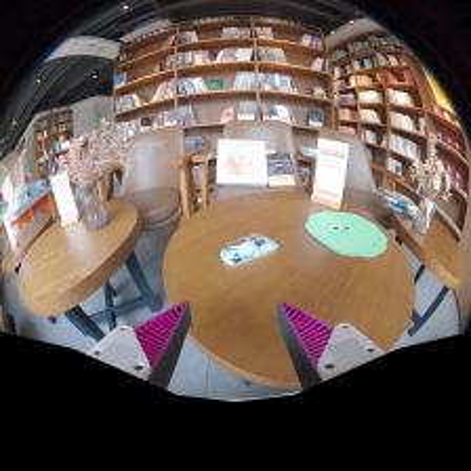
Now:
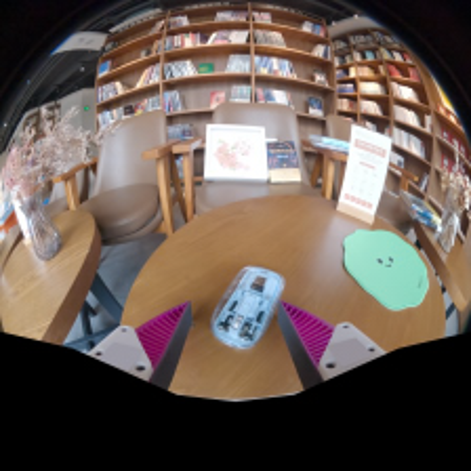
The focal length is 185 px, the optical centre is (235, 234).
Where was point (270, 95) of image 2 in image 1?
[273, 110]
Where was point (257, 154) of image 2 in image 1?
[259, 164]
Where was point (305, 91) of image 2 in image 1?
[306, 104]
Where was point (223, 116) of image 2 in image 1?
[232, 132]
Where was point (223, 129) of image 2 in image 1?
[232, 143]
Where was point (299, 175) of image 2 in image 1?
[293, 180]
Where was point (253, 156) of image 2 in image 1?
[255, 166]
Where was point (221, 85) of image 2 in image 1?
[230, 100]
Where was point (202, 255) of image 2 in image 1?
[216, 221]
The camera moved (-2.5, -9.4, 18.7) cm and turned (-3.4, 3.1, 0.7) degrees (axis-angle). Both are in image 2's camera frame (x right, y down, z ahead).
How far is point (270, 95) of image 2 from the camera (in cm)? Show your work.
Match in image 1: (273, 110)
Lens distortion: too large to triangulate
Depth by eye ≈ 136.2 cm
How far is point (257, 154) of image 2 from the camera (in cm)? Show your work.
Match in image 1: (259, 164)
Lens distortion: too large to triangulate
Depth by eye ≈ 82.3 cm
